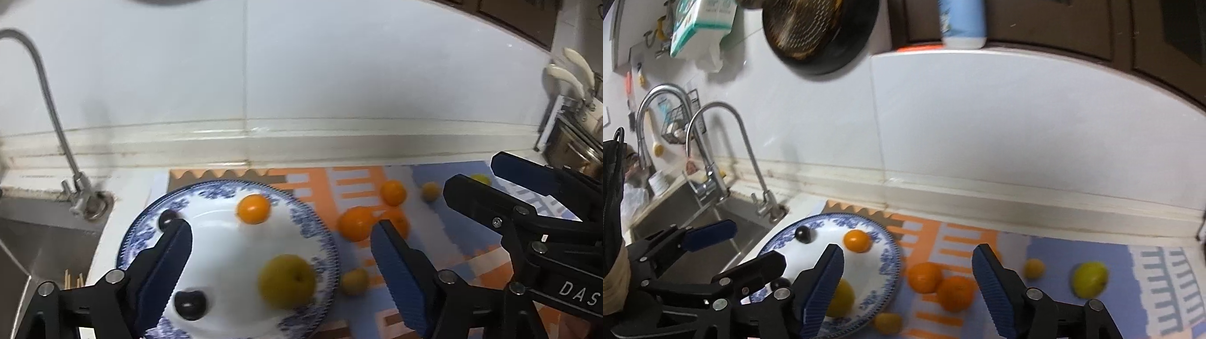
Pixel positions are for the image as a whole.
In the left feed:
- grip width for the small orange fruit seen at 254,208 (centimetres): 3.7
- measured distance the blue-and-white plate seen at 306,216 to the small orange fruit seen at 254,208 (centimetres): 5.7
- shallower of the large yellow-green fruit seen at 287,280 and the blue-and-white plate seen at 306,216: large yellow-green fruit
- depth to the small orange fruit seen at 254,208 (centimetres): 27.6
